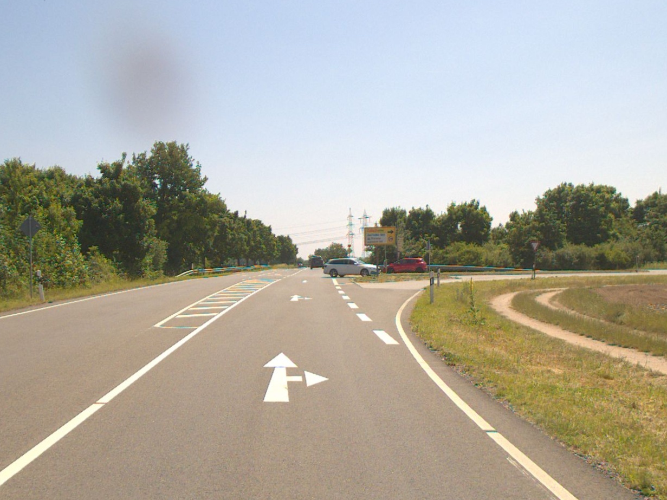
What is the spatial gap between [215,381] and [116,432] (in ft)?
10.8

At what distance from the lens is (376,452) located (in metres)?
7.01

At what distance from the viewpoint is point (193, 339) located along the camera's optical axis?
53.2ft

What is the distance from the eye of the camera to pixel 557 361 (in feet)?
47.7

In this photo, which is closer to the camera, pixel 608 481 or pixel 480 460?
pixel 608 481

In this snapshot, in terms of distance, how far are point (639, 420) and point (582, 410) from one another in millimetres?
890

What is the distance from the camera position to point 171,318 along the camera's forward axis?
21466 millimetres

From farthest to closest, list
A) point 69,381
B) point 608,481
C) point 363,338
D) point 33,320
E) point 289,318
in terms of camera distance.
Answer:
point 289,318
point 33,320
point 363,338
point 69,381
point 608,481

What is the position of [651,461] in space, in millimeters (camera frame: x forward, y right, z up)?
(7083, 2542, -1614)

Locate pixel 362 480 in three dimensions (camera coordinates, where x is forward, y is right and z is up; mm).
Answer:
(6101, 199, -1532)

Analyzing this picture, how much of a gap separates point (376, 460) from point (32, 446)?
278 centimetres

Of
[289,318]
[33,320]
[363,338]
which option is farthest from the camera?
[289,318]

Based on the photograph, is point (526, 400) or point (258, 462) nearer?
point (258, 462)

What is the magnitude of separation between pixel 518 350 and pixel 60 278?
31.6 m

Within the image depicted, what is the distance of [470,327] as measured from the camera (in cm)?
1991

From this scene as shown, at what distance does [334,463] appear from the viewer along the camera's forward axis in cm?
659

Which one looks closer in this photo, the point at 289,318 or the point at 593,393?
the point at 593,393

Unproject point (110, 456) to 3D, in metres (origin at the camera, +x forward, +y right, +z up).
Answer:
(6.63, -1.70, -1.51)

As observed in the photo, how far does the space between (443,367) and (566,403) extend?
124 inches

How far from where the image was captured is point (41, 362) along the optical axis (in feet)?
40.5

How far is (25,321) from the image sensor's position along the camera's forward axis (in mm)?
20442

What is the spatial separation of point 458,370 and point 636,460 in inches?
206

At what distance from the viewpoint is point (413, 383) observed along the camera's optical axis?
10.9m
